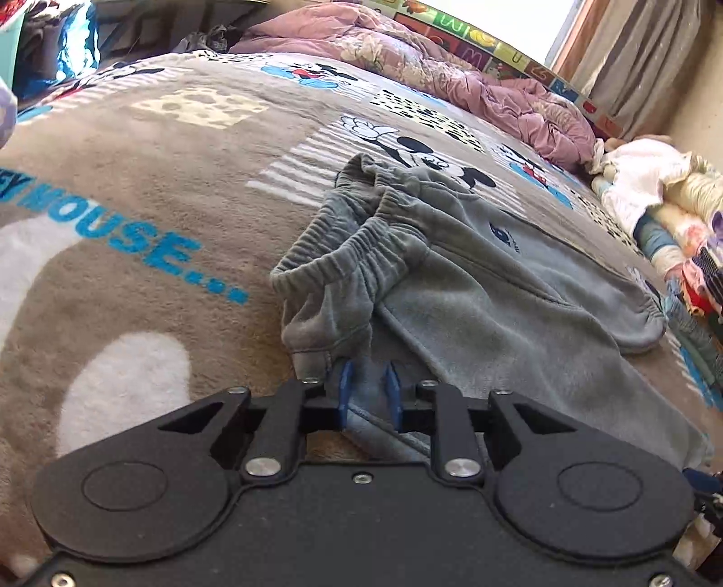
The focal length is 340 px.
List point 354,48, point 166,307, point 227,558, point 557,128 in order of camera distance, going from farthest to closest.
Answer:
point 557,128, point 354,48, point 166,307, point 227,558

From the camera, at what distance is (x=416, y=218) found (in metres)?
0.229

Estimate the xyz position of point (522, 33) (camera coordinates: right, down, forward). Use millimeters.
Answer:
(809, -1312, 1188)

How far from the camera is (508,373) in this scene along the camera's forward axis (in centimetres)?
16.2

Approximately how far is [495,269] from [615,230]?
821mm

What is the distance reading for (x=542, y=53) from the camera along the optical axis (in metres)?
1.303

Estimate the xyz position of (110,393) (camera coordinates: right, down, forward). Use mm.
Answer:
(-98, 40, 100)

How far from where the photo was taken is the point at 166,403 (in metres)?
0.109

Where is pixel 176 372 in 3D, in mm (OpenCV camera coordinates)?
(-76, 33, 119)

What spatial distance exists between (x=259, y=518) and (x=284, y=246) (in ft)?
0.550

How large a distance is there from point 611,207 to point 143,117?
1.304 meters

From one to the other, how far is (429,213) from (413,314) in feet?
0.300

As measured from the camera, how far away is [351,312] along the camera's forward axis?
148 millimetres

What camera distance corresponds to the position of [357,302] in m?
0.152

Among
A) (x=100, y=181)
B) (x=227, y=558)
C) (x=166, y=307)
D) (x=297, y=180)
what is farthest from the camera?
(x=297, y=180)

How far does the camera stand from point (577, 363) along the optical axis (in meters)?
0.201

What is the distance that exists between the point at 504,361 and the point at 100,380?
0.632ft

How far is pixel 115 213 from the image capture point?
0.161 m

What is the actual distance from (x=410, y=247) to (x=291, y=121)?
0.907ft

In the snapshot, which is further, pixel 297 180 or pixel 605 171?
pixel 605 171

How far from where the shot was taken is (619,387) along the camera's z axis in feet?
0.670

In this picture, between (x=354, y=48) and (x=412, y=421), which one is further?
(x=354, y=48)

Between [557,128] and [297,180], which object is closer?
[297,180]
